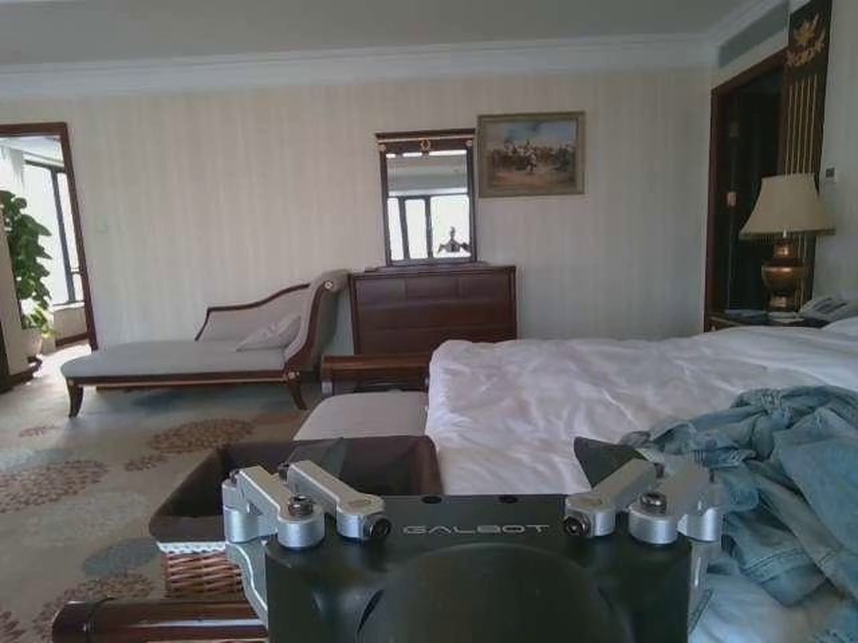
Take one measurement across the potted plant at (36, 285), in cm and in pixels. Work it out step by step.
Physical size ≈ 131.4 cm
Edges: (21, 199), (46, 335)
Apparent size = √((46 − 21)² + (335 − 199)²) = 138 px
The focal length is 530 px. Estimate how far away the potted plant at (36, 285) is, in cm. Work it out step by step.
Distance from the camera = focal length × physical size / apparent size = 530 × 131.4 / 138 = 504.7 cm
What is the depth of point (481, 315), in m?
3.726
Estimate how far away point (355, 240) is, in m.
4.133
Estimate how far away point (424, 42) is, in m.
3.817
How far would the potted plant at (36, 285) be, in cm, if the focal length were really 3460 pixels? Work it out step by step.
Distance from the camera = focal length × physical size / apparent size = 3460 × 131.4 / 138 = 3294.5 cm
